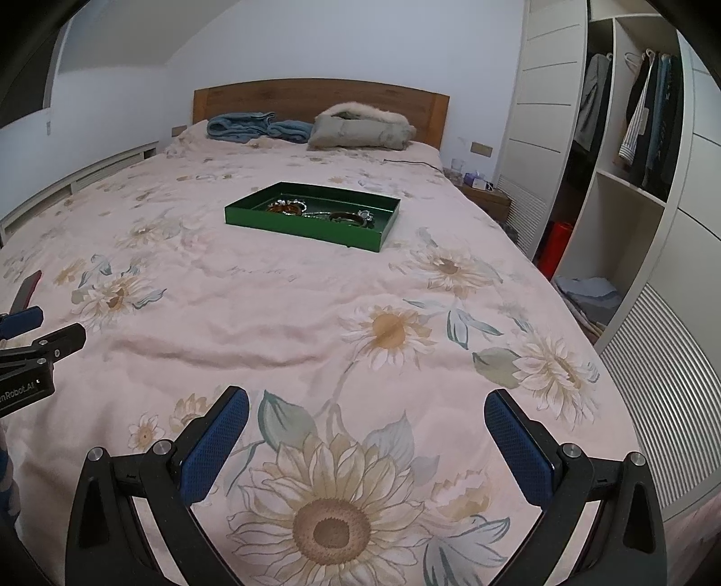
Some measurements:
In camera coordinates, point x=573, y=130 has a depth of 89.4 cm.
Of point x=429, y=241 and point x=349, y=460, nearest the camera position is point x=349, y=460.
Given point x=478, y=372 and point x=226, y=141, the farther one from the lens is point x=226, y=141.
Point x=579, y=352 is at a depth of 28.8 cm.
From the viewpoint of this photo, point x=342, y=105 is 129.4 cm away.
